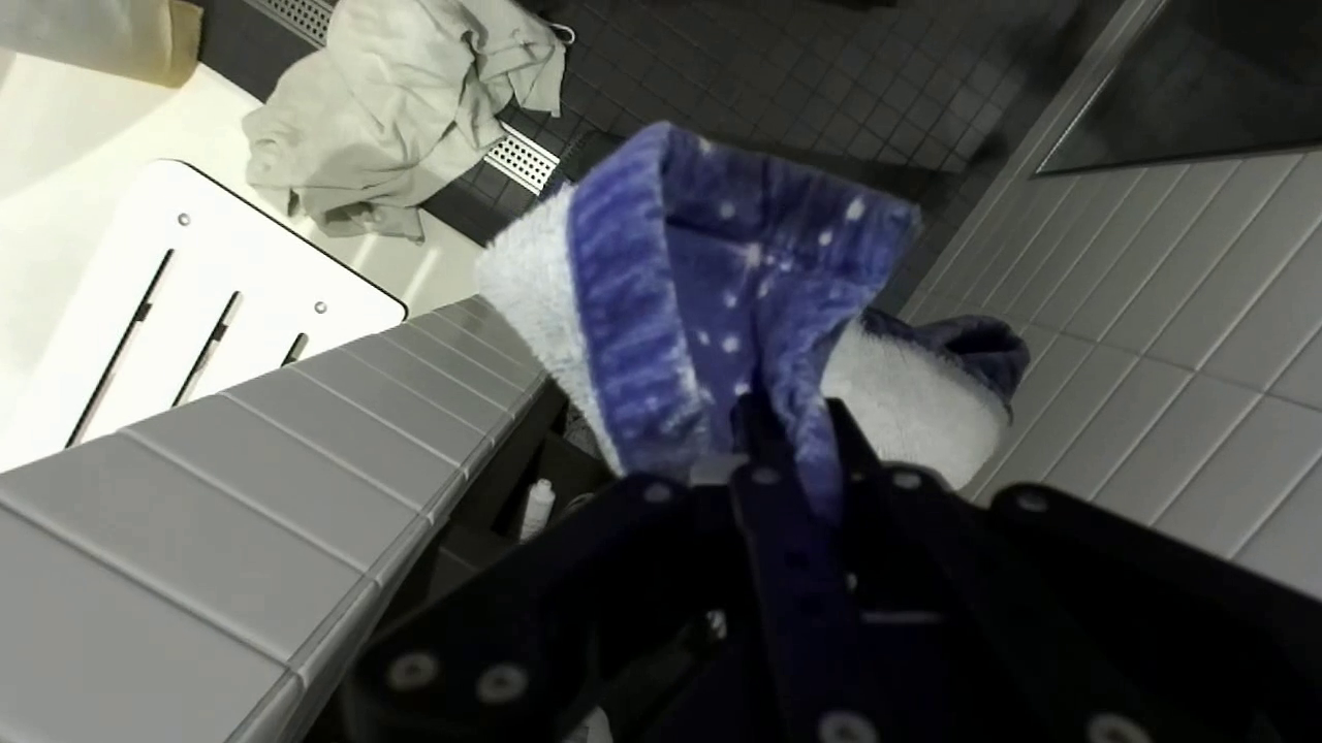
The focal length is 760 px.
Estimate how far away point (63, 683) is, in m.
0.237
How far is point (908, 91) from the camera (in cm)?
131.6
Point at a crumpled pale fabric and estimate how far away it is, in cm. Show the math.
Pixel: (386, 112)
Endpoints: (323, 41), (475, 165)
Apparent span = sqrt((475 - 323)^2 + (165 - 41)^2) = 196 px
Real span ≈ 33.2 cm
Distance from the camera = focal length * real span / apparent span = 760 * 33.2 / 196 = 128.7 cm
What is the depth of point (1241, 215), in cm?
69.2
